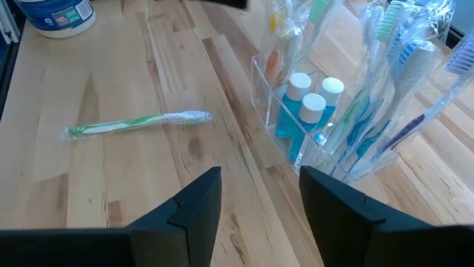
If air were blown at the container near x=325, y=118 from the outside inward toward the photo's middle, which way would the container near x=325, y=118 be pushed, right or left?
left
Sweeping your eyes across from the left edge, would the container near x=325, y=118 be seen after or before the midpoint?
after
